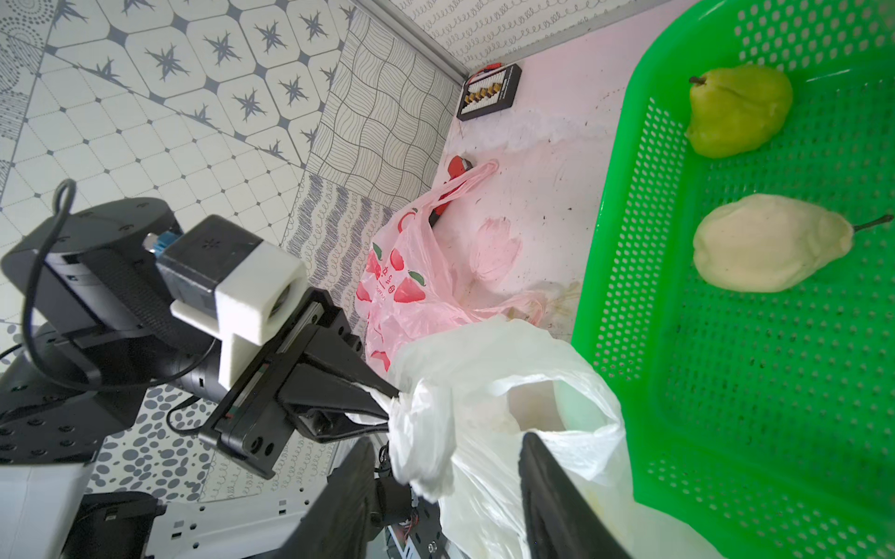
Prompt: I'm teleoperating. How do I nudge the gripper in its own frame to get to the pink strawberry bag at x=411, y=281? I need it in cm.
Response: Left 5.4 cm, down 14.6 cm and forward 38.0 cm

